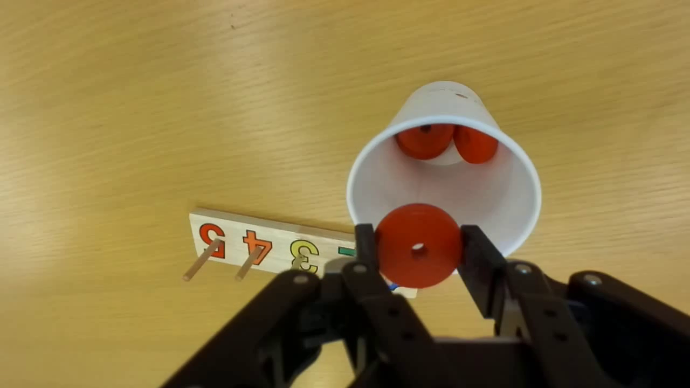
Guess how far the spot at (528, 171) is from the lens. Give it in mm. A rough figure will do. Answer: 171
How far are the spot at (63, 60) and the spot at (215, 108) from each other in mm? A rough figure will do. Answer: 133
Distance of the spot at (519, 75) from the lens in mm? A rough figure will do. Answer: 253
